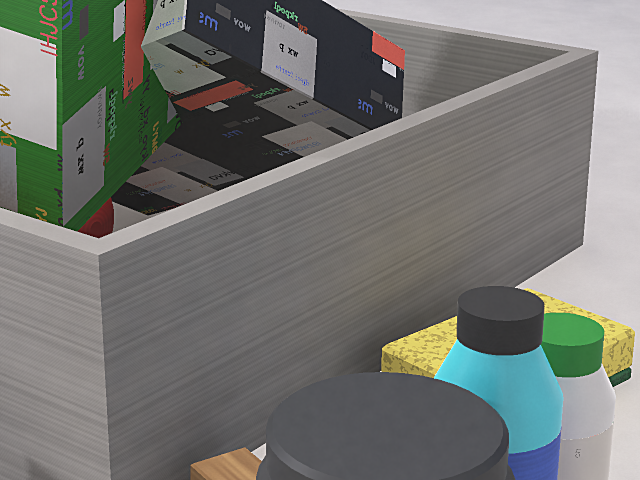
From the camera, how far is the bottle seen at column 510, row 373, in cm? Use a full sentence. The depth of the bottle seen at column 510, row 373 is 47.7 centimeters.
I need to know which is nearer the camera, the point at column 70, row 298 or the point at column 369, row 119. Use a full sentence. Weighing the point at column 70, row 298 against the point at column 369, row 119 for camera distance, the nearer is the point at column 70, row 298.
Measure the bottle seen at column 510, row 373 to the point at column 498, row 91, straight line. Report lengths in cm. Use a full sentence. The straight-line distance between the bottle seen at column 510, row 373 and the point at column 498, row 91 is 27.4 centimeters.
Compute the depth of the point at column 50, row 2 in camera coordinates. Report lengths in cm. Use a full sentence. The distance between the lens and the point at column 50, row 2 is 57.3 centimeters.
